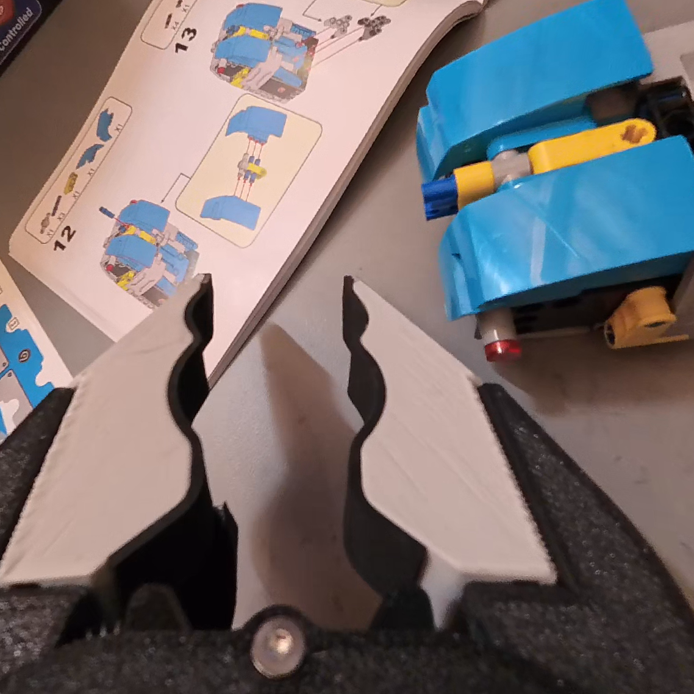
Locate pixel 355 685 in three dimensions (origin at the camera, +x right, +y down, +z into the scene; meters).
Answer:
(0.000, 0.033, 0.050)

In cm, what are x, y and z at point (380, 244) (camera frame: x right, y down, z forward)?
(1.0, -3.5, 17.0)

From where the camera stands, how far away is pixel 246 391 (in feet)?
0.537

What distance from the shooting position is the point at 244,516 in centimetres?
15.2

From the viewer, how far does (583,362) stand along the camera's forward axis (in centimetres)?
14.8

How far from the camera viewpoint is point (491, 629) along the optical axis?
6.2 cm

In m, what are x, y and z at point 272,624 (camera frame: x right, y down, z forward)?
(-0.009, 0.033, 0.058)

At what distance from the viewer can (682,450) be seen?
5.41 inches

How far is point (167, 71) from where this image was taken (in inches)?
7.67

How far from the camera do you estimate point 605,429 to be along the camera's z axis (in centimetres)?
14.2

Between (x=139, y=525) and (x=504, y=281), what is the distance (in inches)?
3.24

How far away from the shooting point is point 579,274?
0.100 m

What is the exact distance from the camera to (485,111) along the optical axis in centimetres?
11.7
